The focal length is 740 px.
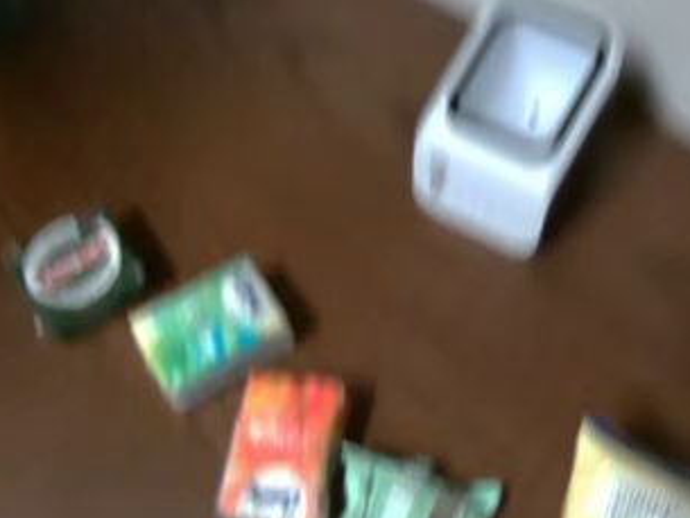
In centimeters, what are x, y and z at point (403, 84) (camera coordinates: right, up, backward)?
(4.2, 12.0, -52.0)

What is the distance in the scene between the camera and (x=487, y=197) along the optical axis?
416mm

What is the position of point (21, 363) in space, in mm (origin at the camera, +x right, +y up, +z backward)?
(-181, -61, -454)

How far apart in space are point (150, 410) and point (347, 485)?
0.411 feet

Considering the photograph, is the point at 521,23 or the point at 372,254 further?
the point at 372,254

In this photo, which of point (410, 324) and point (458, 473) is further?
point (410, 324)

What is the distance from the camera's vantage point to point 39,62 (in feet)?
1.898

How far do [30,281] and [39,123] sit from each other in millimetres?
144

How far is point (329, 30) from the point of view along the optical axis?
0.556 metres

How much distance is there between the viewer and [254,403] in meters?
0.385

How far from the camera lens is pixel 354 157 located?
0.493 m

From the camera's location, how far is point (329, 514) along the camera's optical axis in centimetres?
37.7

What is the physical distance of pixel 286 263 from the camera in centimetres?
46.0

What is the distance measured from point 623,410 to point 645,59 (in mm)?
232

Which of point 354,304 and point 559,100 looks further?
point 354,304

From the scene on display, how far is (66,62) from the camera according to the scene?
1.886ft

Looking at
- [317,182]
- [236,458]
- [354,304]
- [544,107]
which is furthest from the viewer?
[317,182]

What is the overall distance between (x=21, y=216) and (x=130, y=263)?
0.337ft

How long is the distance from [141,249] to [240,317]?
10.5cm

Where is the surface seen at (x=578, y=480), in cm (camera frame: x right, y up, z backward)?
(10.4, -10.0, -31.3)

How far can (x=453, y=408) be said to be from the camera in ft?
1.296

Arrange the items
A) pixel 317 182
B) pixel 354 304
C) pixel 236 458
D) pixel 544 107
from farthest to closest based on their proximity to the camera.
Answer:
pixel 317 182 > pixel 354 304 > pixel 544 107 > pixel 236 458

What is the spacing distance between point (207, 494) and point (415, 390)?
121 millimetres
